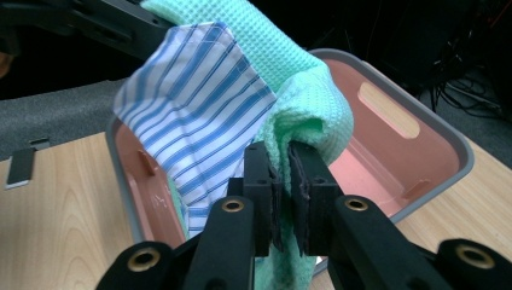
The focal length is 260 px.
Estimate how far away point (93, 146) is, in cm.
30.8
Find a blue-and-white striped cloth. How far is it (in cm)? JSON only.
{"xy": [195, 100], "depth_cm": 14.1}
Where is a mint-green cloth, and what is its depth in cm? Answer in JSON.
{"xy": [309, 119], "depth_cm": 9.0}
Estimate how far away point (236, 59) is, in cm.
13.3
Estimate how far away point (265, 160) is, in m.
0.09
